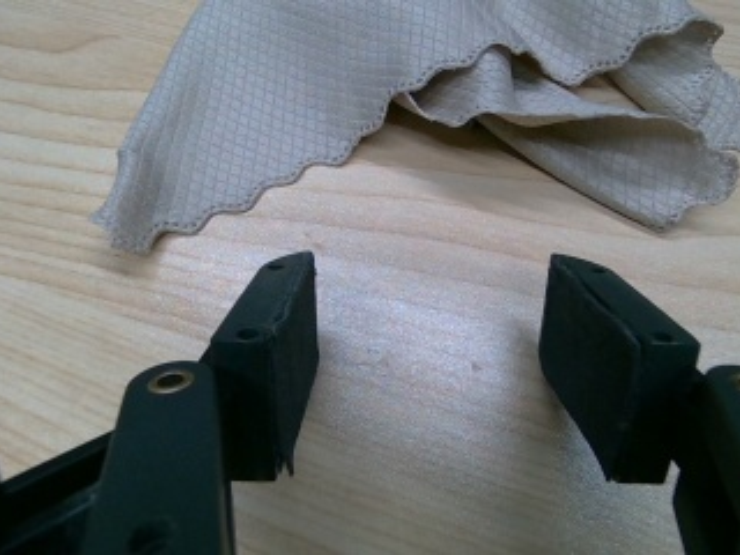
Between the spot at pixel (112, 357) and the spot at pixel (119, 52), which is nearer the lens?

the spot at pixel (112, 357)

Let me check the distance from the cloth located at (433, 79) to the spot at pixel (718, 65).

approx. 0.090 meters

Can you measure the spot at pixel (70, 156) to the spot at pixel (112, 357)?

approx. 0.064 meters

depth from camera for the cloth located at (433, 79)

approx. 0.135 meters

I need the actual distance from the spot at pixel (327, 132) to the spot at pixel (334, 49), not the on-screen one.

approx. 0.024 meters

